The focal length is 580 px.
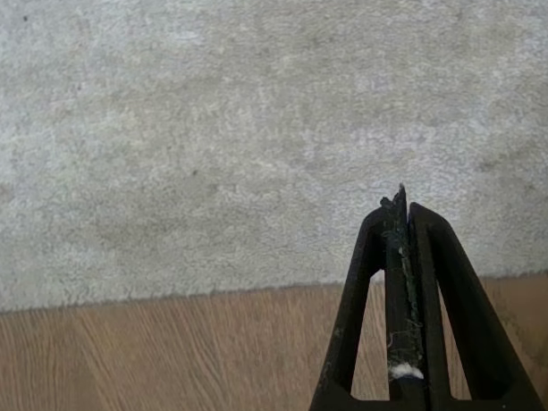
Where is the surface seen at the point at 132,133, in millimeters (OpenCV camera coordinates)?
(-109, -55, 484)

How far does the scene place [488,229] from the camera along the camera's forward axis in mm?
452

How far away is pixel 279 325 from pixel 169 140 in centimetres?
18.9

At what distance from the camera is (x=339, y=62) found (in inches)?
17.28

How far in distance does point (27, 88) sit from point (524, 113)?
0.381 meters

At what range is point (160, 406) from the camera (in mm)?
583

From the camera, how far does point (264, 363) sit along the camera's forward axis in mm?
547

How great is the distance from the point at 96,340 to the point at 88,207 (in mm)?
137

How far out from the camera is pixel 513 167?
435 millimetres

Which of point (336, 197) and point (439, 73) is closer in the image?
point (439, 73)

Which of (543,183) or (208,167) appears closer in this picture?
(543,183)

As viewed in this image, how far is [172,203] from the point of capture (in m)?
0.498

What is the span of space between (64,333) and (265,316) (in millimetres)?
193

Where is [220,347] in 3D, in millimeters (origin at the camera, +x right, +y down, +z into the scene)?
(-49, 134, 547)

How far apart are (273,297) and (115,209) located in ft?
0.499

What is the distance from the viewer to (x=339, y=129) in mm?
455

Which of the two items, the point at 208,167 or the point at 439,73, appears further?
the point at 208,167

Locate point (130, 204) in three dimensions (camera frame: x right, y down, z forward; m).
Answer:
(-0.117, 0.000, 0.505)

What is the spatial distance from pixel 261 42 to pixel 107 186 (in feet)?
0.571

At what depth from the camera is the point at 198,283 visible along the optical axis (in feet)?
1.706

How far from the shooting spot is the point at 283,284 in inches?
19.97
